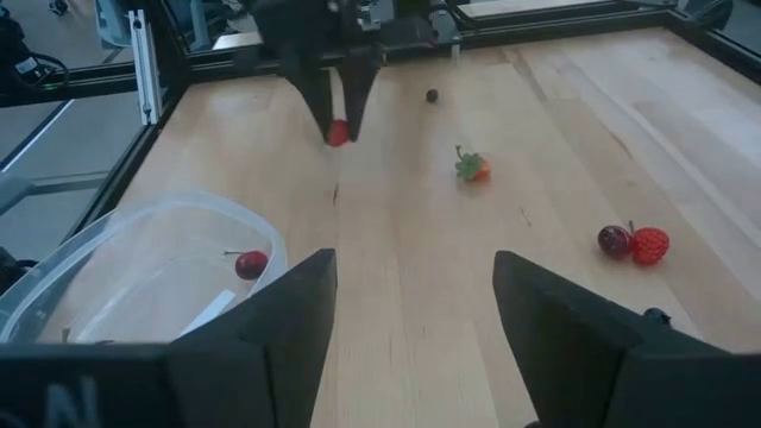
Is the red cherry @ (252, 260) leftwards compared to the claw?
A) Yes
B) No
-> A) Yes
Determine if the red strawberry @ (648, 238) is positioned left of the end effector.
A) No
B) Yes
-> A) No
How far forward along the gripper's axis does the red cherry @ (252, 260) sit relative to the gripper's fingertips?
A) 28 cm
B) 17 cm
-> B) 17 cm
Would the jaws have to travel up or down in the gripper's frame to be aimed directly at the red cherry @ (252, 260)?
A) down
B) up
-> A) down
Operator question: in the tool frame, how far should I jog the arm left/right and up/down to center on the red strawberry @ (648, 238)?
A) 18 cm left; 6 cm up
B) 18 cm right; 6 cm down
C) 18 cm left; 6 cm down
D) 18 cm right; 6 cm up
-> B) 18 cm right; 6 cm down
